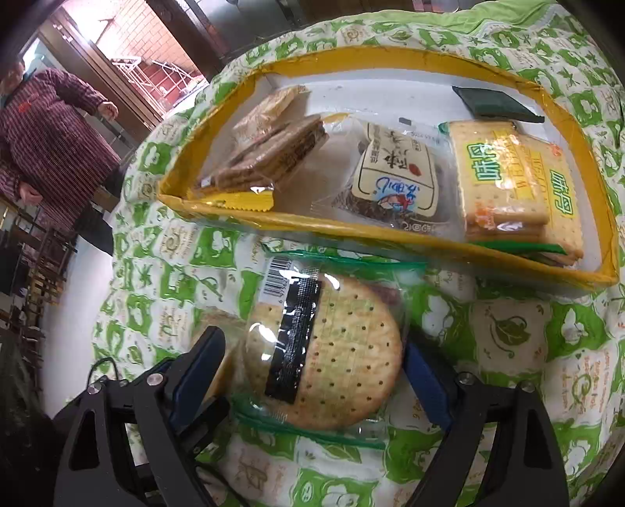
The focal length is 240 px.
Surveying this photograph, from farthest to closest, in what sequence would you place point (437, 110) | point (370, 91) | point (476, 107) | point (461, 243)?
point (370, 91), point (437, 110), point (476, 107), point (461, 243)

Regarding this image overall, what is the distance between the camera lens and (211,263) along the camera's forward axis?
0.514 feet

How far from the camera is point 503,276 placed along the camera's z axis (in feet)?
0.280

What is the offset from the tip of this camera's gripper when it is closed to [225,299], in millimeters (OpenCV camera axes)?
(-56, -13, 15)

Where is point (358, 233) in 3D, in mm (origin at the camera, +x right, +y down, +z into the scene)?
(18, -10, 87)

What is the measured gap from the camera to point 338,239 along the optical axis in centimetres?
9.9

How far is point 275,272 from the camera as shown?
11.5 centimetres

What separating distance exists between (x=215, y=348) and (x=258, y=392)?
30 millimetres

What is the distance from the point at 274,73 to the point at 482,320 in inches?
11.21

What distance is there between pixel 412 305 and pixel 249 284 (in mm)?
92

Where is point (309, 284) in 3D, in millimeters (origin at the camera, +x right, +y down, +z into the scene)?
(-1, 10, 108)

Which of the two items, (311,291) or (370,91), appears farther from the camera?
(370,91)

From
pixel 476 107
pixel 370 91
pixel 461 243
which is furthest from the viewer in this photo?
pixel 370 91

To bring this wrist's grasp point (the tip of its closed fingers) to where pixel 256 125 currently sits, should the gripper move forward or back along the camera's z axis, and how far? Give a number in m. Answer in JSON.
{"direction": "forward", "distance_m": 0.027}

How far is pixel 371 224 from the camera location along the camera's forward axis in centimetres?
11.3

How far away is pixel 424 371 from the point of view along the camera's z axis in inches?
3.03

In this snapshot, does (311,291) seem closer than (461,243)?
No

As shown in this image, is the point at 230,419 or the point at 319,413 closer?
the point at 319,413

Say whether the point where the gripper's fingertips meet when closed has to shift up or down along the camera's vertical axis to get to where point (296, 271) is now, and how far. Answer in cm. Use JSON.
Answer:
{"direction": "up", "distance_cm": 3.2}

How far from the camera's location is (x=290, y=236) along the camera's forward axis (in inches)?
4.81

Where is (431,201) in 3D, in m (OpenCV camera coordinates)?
(0.056, -0.028, 0.098)

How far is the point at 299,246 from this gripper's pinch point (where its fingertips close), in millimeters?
46

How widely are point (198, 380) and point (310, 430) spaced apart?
0.056 meters

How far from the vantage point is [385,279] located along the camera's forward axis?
0.377 ft

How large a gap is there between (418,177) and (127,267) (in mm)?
274

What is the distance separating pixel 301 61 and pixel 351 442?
0.305 m

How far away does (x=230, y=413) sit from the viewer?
0.396 feet
